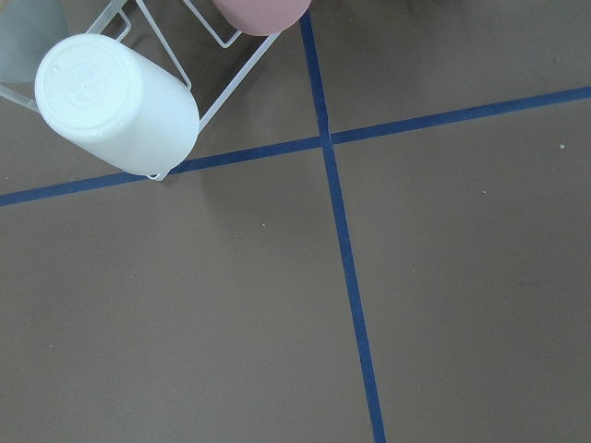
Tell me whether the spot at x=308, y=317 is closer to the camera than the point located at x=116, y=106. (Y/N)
N
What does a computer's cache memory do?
It keeps recently or often used data close at hand so the processor can get it faster.
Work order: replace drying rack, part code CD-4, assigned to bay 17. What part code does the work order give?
CD-4
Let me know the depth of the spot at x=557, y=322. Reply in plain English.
The spot at x=557, y=322 appears at a camera distance of 0.367 m.
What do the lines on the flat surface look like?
They are straight dark blue lines that cross each other.
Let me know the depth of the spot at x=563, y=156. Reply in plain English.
Judging by eye, the spot at x=563, y=156 is 0.366 m from the camera.
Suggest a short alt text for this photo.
Cups on a white wire rack, seen from above
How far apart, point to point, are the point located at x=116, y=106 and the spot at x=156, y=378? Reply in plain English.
In the real scene, the point located at x=116, y=106 and the spot at x=156, y=378 are separated by 0.259 m, point to point.
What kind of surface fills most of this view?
It is a flat, dull grey-brown surface divided by lines.
